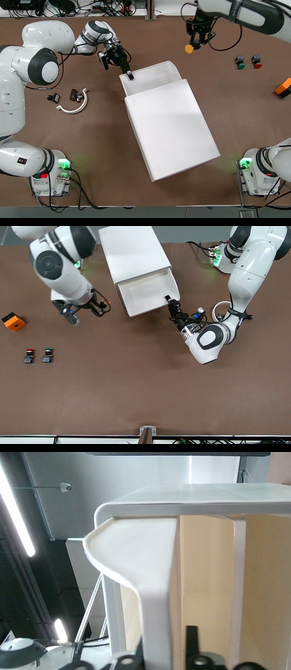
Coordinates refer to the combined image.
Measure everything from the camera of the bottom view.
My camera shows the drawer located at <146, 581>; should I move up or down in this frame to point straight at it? up
